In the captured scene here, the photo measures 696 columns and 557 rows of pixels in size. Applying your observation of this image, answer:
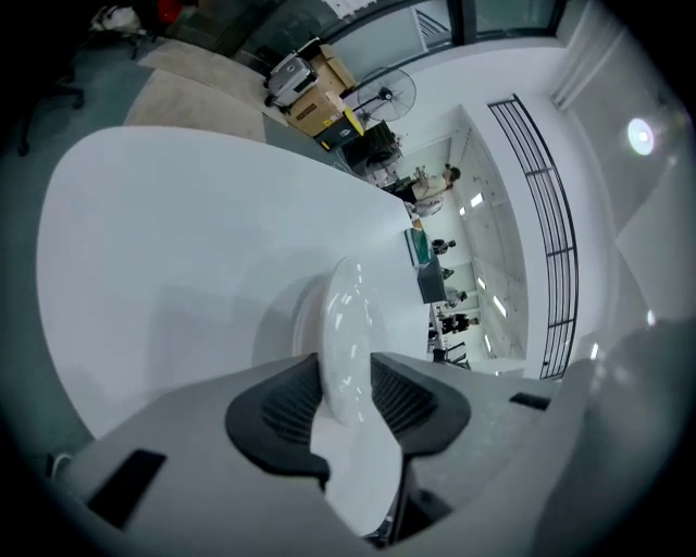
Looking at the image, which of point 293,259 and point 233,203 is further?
point 293,259

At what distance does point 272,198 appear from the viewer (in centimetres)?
13.7

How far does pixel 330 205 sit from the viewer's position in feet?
0.733

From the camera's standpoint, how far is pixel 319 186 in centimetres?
20.9

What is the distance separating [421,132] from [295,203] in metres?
4.338

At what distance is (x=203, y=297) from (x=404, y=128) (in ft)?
13.227

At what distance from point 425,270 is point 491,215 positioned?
4515mm

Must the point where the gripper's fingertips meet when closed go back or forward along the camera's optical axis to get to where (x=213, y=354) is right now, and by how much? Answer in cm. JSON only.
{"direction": "back", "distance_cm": 3.7}

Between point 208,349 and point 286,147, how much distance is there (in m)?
1.805

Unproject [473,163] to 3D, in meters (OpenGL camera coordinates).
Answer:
(3.328, 2.903, -3.108)

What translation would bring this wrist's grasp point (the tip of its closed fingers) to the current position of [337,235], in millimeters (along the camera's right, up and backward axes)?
(-18, 108, -111)

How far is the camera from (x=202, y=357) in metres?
0.068

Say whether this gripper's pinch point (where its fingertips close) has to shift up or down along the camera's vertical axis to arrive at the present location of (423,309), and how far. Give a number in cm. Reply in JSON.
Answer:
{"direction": "down", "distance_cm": 8.9}

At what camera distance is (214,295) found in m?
0.082

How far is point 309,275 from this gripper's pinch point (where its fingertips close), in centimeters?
8.3

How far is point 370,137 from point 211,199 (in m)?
3.030

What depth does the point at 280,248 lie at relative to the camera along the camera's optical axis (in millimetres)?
134

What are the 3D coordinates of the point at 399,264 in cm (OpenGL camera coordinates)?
(16.1, 3.1, -47.1)

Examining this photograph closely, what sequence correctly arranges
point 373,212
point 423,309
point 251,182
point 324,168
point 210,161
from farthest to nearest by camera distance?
point 423,309
point 373,212
point 324,168
point 251,182
point 210,161

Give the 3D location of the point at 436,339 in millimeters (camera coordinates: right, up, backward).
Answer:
(2033, -1437, -3238)

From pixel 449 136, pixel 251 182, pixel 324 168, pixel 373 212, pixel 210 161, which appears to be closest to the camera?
pixel 210 161

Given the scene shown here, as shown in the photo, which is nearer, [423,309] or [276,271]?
[276,271]

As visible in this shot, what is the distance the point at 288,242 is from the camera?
0.143m

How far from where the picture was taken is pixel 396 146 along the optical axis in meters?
2.181

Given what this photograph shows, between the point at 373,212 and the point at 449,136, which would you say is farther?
the point at 449,136

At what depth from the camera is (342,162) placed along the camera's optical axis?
7.341 ft

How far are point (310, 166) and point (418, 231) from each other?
0.560 metres
